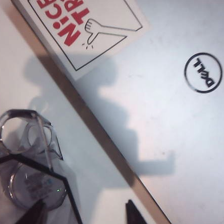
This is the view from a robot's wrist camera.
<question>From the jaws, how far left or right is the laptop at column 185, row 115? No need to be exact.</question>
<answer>right by 0.08 metres</answer>
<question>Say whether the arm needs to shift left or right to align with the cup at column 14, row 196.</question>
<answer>left</answer>
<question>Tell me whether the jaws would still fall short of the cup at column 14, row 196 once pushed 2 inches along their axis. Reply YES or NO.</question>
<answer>YES</answer>
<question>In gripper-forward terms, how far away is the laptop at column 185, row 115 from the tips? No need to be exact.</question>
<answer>roughly 0.13 metres</answer>
